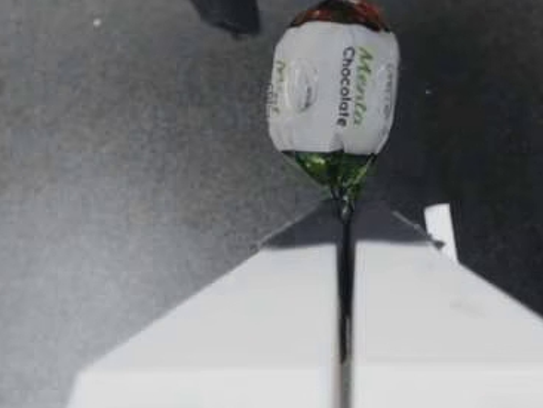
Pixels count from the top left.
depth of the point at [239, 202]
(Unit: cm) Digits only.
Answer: 38.0
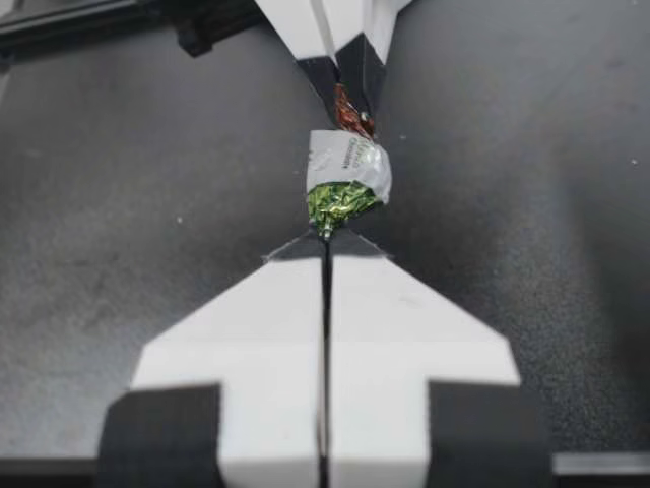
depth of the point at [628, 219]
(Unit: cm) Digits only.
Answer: 40.5
